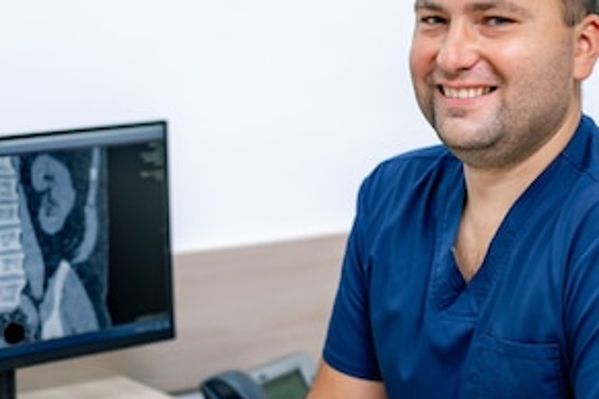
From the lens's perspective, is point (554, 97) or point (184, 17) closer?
point (554, 97)

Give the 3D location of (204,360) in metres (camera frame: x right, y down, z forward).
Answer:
(-0.15, 0.26, 2.57)

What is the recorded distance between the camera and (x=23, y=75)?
2.37 meters

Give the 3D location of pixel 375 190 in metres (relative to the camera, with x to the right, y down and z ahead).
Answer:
(0.09, -0.01, 2.01)

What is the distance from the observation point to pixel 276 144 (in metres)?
2.65

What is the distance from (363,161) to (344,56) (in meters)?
0.18

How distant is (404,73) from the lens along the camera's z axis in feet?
9.09

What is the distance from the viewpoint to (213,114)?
2562 mm

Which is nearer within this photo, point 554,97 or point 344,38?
point 554,97

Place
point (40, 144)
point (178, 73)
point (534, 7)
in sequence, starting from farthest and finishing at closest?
1. point (178, 73)
2. point (40, 144)
3. point (534, 7)

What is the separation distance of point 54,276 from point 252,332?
513 millimetres

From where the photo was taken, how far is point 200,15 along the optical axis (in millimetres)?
2527

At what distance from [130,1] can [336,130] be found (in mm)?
449

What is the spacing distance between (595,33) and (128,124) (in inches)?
27.1

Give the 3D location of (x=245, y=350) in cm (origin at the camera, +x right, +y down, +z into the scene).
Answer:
(-9, 24, 261)

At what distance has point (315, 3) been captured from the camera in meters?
2.65

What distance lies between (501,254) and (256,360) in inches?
35.9

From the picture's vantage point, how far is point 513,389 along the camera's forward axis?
1.75 meters

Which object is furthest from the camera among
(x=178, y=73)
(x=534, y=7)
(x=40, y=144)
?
(x=178, y=73)

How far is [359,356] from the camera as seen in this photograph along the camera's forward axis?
6.49 feet

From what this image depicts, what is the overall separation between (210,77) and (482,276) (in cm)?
87

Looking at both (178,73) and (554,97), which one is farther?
(178,73)

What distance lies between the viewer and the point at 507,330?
5.74ft
